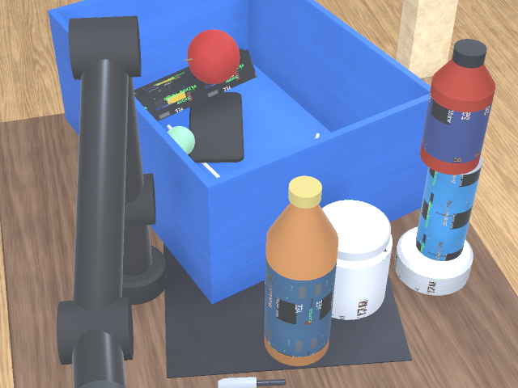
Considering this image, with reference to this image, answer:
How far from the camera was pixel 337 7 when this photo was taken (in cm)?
309.4

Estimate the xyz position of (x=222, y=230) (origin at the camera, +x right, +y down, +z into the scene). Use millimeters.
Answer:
(-38, 38, 922)

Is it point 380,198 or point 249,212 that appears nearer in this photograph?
point 249,212

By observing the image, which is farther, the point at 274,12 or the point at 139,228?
the point at 274,12

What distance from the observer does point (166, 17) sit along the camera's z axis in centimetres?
122.0

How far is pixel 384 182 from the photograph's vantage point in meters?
1.033

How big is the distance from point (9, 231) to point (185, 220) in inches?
9.68

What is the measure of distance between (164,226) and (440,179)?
1.052 feet

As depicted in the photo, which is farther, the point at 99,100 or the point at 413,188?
the point at 413,188

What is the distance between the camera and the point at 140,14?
1195 millimetres

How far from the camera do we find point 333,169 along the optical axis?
3.169 ft

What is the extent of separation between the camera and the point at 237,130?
119.6 cm

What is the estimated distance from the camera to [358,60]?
109.6 cm

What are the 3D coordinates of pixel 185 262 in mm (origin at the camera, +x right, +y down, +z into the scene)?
(-83, 77, 1012)

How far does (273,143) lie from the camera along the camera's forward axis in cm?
119.6

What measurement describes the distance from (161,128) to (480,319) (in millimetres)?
402

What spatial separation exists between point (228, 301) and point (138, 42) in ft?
1.097
